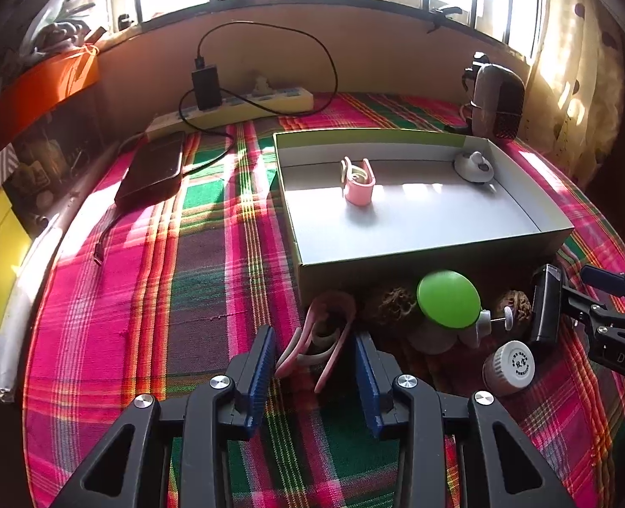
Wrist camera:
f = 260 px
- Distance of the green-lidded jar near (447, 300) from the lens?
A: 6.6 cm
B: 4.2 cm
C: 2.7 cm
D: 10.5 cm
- D
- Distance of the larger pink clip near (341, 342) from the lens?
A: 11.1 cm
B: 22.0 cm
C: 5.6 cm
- A
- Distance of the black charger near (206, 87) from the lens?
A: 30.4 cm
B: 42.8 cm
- A
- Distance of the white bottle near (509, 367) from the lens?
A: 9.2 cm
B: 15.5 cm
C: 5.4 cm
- A
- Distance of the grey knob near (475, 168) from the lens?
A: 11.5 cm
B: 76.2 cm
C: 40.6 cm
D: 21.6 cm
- D
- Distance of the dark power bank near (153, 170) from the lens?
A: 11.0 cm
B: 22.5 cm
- B
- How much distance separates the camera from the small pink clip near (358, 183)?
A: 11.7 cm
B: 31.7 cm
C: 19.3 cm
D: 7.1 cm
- C
